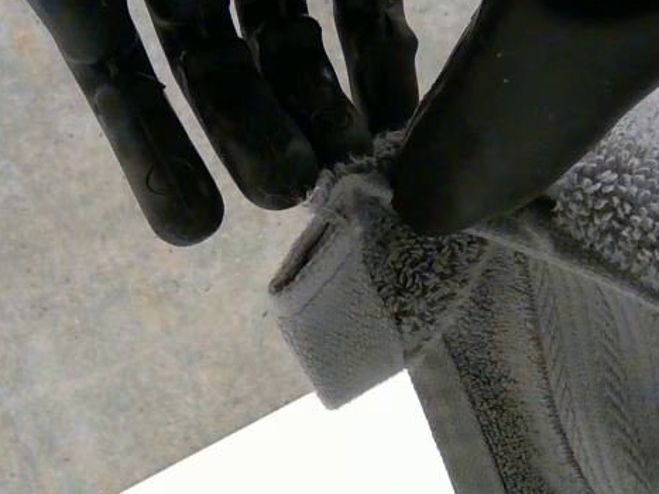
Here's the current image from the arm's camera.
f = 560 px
Let me know the depth of the surface at <62, 449>. About 56.1 cm
Please determine how far apart the surface at <43, 318> and the surface at <21, 443> are. About 12.6 cm
What's the distance from my viewpoint to the surface at <237, 397>? About 59.4 cm
how far away is the surface at <43, 318> from the camera in this shot About 54.9 cm
How far are the surface at <62, 449> and the surface at <10, 486> from each other? About 5.8 cm
Please tell me the depth of the surface at <27, 268> as seen from the camera. About 54.3 cm
